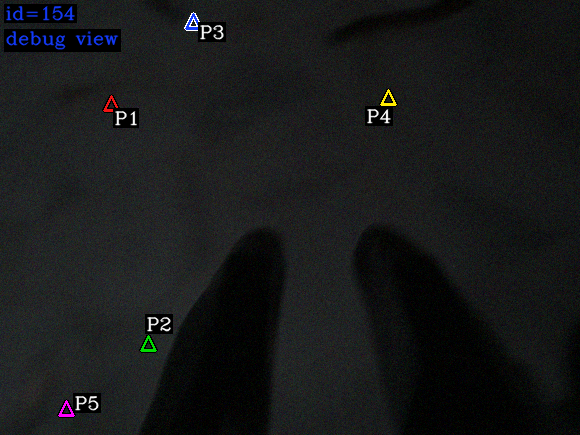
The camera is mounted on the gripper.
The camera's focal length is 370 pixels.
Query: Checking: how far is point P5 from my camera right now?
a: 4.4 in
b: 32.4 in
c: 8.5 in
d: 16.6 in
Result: b: 32.4 in
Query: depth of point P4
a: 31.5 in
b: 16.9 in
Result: a: 31.5 in
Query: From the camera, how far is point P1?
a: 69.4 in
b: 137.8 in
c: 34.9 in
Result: c: 34.9 in
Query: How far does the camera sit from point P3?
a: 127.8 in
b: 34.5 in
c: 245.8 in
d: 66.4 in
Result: b: 34.5 in
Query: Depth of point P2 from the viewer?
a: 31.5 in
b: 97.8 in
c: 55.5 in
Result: a: 31.5 in
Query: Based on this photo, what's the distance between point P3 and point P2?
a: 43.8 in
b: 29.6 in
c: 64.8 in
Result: b: 29.6 in
